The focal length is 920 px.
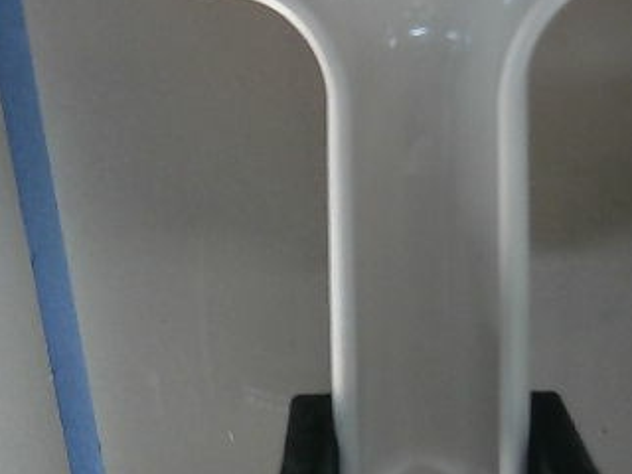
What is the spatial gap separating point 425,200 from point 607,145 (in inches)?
2.90

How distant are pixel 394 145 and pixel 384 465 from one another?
0.172 ft

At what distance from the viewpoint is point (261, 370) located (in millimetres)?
234

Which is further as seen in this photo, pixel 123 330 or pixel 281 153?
pixel 123 330

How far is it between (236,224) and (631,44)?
100 millimetres

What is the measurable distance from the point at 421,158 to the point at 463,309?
0.083ft

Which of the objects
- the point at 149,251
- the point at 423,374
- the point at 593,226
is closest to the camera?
the point at 423,374

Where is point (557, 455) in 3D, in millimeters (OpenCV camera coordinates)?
(35, 32, 133)

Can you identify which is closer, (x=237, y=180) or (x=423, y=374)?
(x=423, y=374)

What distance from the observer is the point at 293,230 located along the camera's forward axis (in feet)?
0.730

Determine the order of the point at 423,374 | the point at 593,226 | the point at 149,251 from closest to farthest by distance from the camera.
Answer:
the point at 423,374 → the point at 593,226 → the point at 149,251

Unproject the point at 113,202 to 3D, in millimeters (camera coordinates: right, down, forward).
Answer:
(-49, -8, 229)

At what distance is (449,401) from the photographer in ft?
0.491

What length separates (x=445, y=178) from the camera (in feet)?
0.489

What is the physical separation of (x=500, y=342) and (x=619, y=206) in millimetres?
75

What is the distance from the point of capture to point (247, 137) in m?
0.218

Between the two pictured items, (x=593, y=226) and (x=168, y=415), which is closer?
(x=593, y=226)

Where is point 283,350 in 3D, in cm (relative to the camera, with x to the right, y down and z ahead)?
(-0.8, 2.8, 23.2)

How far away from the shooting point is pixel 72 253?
23.5 centimetres

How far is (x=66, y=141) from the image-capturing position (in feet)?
0.743

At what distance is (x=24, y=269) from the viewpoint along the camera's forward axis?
9.38 inches

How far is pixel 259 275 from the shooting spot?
227 millimetres

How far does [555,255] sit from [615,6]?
57 mm
